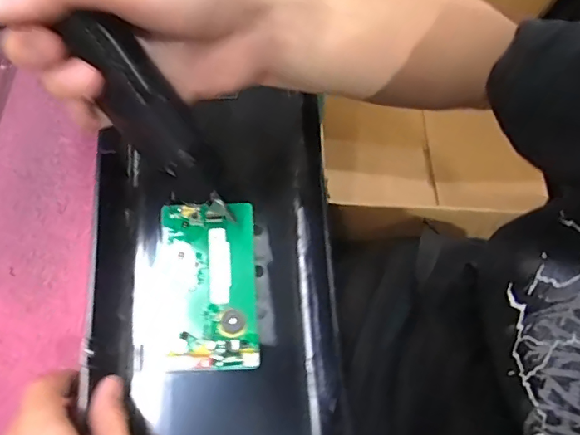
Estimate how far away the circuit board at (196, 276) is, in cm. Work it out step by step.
Opposite edges: (202, 204), (202, 369)
Actual size ≈ 10.5 cm
Size in the image = 369 − 204 = 165 px
Focal length ≈ 470 px
Depth = focal length × actual size / size in the image = 470 × 10.5 / 165 = 29.9 cm
